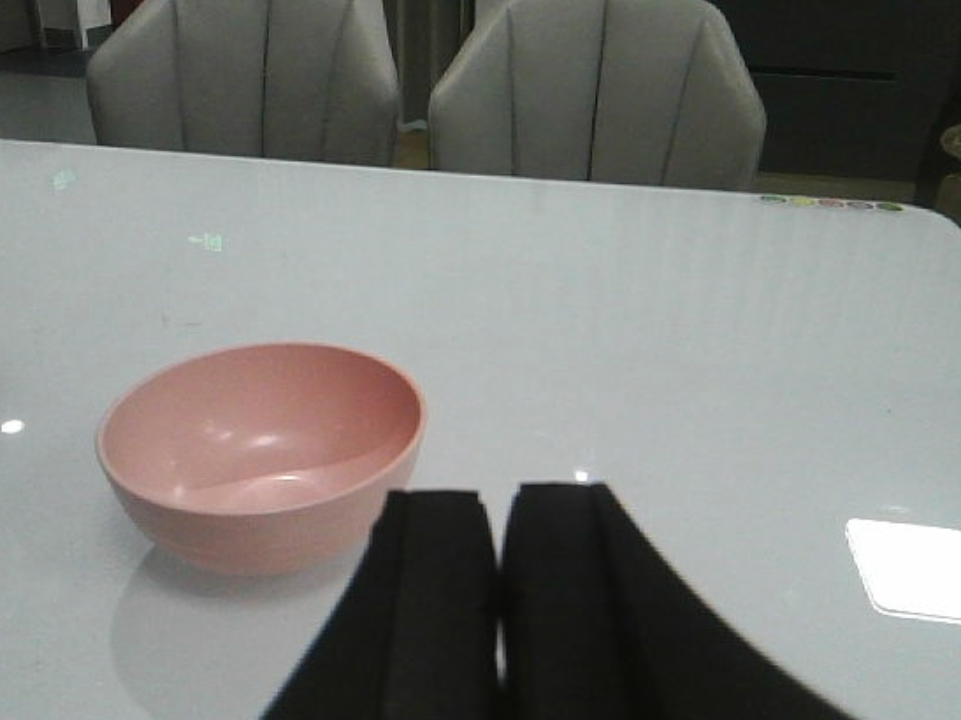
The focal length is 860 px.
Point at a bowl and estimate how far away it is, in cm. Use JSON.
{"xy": [255, 459], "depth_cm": 41.5}
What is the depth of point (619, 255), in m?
0.717
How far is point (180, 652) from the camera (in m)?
0.328
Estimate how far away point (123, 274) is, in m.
0.645
